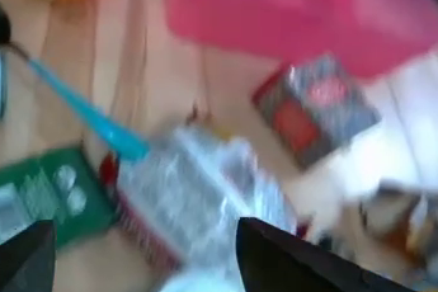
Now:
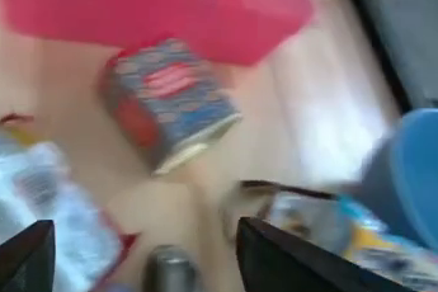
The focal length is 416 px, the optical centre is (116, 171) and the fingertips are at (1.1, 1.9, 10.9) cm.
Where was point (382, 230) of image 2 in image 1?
out of view
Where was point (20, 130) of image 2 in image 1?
[212, 125]
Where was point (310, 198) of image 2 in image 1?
out of view
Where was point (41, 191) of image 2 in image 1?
[242, 178]
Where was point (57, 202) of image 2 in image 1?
[255, 189]
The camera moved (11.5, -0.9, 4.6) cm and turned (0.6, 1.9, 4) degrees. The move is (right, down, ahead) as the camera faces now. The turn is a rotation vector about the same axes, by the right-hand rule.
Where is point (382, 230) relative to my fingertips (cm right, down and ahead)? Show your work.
In image 1: out of view, so can't triangulate
Estimated depth: about 21.8 cm
Right of the camera: about 14.1 cm
Down from the camera: about 3.1 cm
From the fingertips = (right, down, depth) - fingertips = (14.1, 3.1, 21.8) - (1.1, 1.9, 10.9) = (13.0, 1.2, 10.9) cm
Would the fingertips close on that exact spot? no
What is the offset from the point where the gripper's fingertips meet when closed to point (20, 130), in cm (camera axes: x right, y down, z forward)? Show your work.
In image 1: (212, 125)
Lens distortion: small
With the camera's turn undone = (212, 125) rotated by (-0.6, -1.9, -4) degrees = (194, 124)
Disparity in x = 194 - 20 = 174 px
Pixels from centre = 194 - 116 = 78 px
Depth = (focal length * move right - pixels from centre * move ahead) / disparity = (416 * 11.5 - 78 * 4.6) / 174 = (4784 - 358.8) / 174 = 4425.2 / 174 = 25.4 cm
Right of the camera = (x - centre x) * depth / focal length = (20 - 116) * 25.4 / 416 = -5.9 cm
Down from the camera = (y - centre y) * depth / focal length = (130 - 171) * 25.4 / 416 = -2.5 cm
From the fingertips = (right, down, depth) - fingertips = (-5.9, -2.5, 25.4) - (1.1, 1.9, 10.9) = (-7.0, -4.4, 14.5) cm
Would the fingertips close on that exact spot? no
